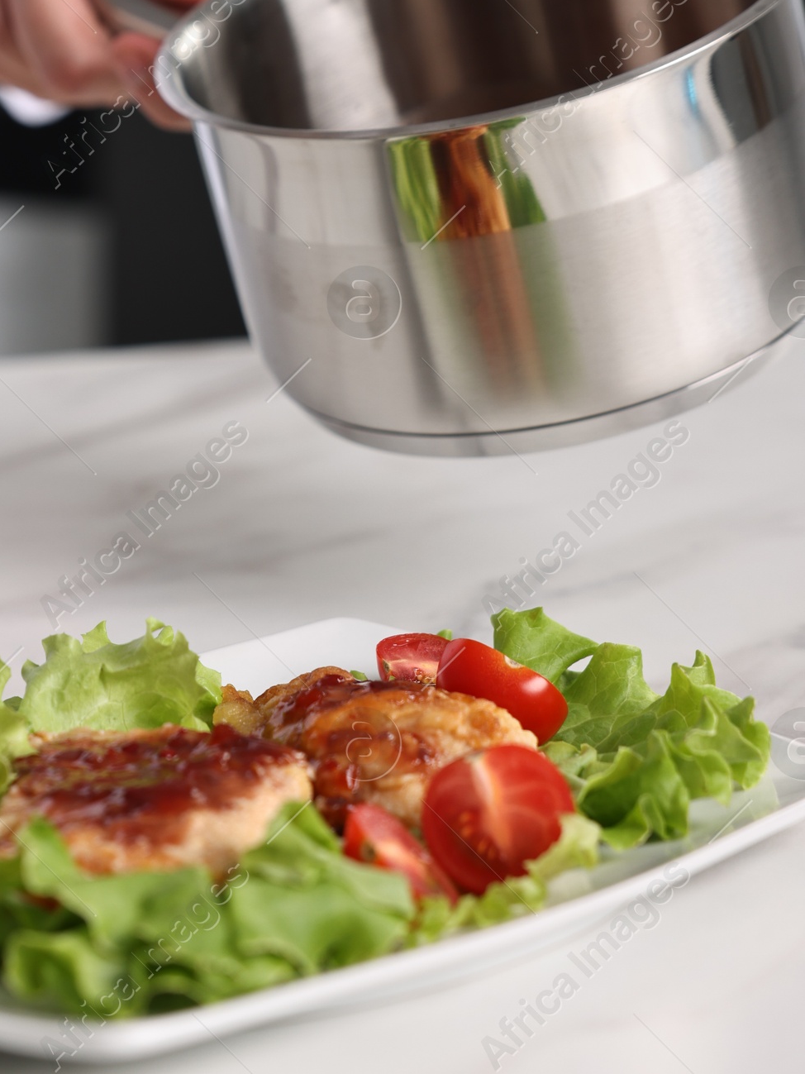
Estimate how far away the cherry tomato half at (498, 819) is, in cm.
112.1
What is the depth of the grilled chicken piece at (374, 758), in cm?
114.5
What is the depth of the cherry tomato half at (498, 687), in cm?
117.2
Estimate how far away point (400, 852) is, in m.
1.116
